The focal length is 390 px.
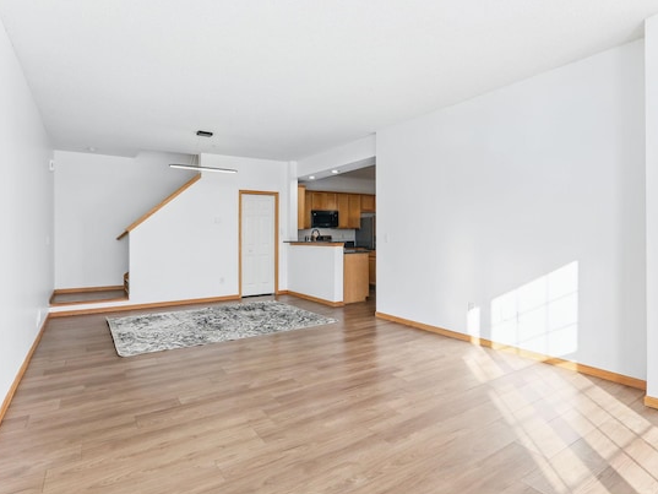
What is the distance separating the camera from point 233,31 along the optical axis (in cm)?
286

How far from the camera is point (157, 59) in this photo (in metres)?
3.30

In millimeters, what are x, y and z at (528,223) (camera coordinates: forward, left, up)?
(3682, -1891, 219)

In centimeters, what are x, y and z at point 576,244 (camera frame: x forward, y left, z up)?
(331, -212, 2)

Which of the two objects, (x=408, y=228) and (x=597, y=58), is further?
(x=408, y=228)

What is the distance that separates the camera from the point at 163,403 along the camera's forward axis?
111 inches

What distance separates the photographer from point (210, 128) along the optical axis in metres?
5.38

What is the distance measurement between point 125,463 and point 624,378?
138 inches

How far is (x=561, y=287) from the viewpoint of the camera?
3426 mm

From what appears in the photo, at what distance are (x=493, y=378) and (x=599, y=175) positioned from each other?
1868 millimetres

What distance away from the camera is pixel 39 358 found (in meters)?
3.87

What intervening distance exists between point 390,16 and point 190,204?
17.1 feet

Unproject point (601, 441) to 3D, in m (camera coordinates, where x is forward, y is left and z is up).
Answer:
(2.20, -1.55, -1.11)

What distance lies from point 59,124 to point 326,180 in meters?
5.46

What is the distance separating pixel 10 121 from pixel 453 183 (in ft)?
13.4

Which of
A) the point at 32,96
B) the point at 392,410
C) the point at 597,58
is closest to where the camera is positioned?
the point at 392,410

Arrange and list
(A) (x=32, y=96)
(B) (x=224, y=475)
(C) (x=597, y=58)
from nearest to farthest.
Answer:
(B) (x=224, y=475) → (C) (x=597, y=58) → (A) (x=32, y=96)

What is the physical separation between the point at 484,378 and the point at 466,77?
270 centimetres

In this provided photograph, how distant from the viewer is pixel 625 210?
302 cm

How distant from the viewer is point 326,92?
4047 millimetres

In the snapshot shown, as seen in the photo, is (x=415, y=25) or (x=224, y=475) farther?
(x=415, y=25)

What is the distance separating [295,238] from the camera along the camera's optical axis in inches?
313

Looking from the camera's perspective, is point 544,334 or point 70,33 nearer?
point 70,33
